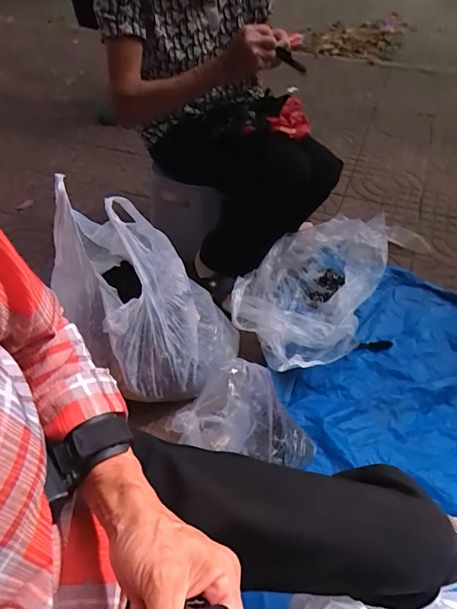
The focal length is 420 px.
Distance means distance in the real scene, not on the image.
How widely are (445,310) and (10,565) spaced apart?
111.7 cm

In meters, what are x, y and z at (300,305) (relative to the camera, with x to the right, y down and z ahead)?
(0.180, 0.002, 1.055)

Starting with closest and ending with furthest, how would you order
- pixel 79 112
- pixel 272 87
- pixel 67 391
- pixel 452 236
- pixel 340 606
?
pixel 67 391 < pixel 340 606 < pixel 272 87 < pixel 452 236 < pixel 79 112

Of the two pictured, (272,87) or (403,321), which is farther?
(403,321)

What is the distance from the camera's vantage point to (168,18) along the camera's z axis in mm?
813

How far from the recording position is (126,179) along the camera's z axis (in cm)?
151.6

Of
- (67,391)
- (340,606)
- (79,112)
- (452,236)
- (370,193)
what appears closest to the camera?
(67,391)

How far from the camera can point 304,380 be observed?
960 millimetres

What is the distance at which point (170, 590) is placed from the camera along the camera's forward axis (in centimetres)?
24.5

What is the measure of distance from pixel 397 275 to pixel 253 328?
1.628 ft

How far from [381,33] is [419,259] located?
184.7 centimetres

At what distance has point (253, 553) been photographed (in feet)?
1.254

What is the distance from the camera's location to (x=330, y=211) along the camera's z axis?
138.5cm

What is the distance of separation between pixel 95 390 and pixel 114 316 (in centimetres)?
40.6

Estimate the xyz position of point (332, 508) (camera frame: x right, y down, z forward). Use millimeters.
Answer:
(95, 186, 386)

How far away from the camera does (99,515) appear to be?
305 millimetres

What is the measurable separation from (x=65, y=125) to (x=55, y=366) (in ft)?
5.572

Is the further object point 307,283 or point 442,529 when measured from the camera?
point 307,283

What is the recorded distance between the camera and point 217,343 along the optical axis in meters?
0.894

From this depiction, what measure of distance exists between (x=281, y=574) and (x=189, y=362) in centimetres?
47.6

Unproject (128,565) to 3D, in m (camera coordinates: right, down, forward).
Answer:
(-0.063, 0.164, 0.265)

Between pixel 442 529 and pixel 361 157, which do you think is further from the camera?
pixel 361 157

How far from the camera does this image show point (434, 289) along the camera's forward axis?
113.1 cm
